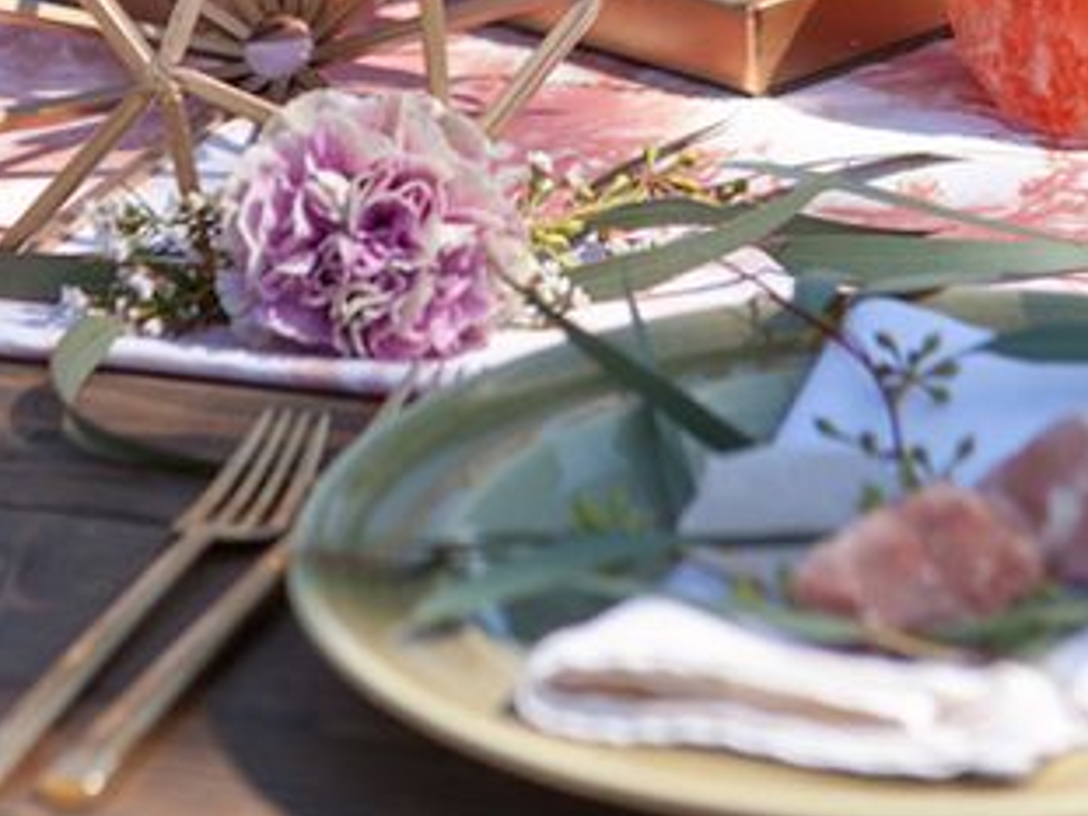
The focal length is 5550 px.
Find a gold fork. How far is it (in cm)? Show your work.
Location: (194, 642)
Edge pixels: (57, 807), (421, 372)
Span in the image = √((421 - 57)² + (807 - 372)²) = 567 px
True span ≈ 12.5 cm
Distance from the camera = focal length · true span / span in the image = 5550 · 12.5 / 567 = 122.4 cm
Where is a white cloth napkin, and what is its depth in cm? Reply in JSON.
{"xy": [925, 698], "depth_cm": 117.1}
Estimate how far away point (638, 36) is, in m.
1.64
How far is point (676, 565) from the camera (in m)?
1.24
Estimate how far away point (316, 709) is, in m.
1.24
